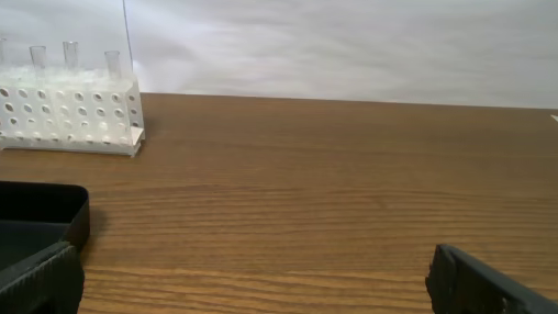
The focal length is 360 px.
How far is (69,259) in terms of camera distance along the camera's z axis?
0.09 meters

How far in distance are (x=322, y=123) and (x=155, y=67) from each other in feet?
0.97

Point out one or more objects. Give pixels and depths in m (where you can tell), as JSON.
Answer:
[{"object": "rack", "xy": [58, 113], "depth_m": 0.397}, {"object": "tubes", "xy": [37, 58]}]

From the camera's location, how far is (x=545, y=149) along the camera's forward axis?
55.2 cm

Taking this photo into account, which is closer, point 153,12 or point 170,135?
point 170,135

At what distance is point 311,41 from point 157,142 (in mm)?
297

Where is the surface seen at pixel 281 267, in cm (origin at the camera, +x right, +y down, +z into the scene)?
(0.2, 9.8, 32.1)

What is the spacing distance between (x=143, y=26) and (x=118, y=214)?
13.35 inches

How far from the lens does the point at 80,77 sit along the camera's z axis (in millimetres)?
417

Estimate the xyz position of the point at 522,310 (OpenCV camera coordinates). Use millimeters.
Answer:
(45, 29, 71)

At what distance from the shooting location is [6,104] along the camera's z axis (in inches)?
15.04

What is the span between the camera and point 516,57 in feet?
2.06

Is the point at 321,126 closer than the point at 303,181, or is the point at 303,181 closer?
the point at 303,181

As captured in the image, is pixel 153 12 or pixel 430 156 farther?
pixel 153 12

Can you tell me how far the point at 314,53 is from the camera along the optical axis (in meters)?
0.60

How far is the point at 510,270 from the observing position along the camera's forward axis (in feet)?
1.12

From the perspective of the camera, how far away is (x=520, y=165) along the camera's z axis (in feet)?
1.66

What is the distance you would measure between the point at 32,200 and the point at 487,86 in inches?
27.64
